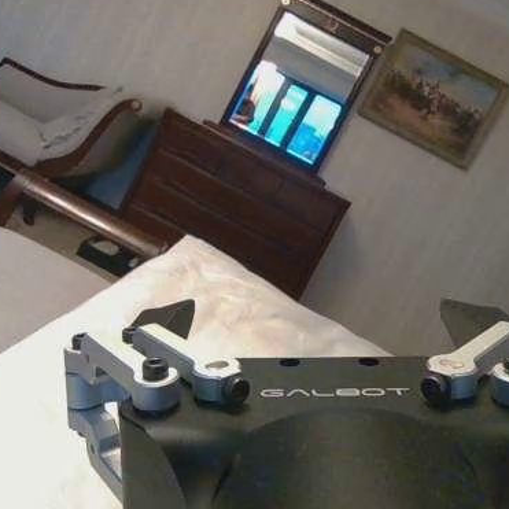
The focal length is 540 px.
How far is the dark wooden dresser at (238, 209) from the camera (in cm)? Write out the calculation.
True size: about 109.3 cm
Edges: (146, 160), (321, 253)
Size in the image = sqrt((321 - 146)^2 + (253 - 160)^2) = 198 px
Depth = focal length * true size / size in the image = 540 * 109.3 / 198 = 298.1 cm
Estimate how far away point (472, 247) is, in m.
3.449
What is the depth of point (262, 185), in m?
2.956
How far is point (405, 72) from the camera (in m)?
3.366
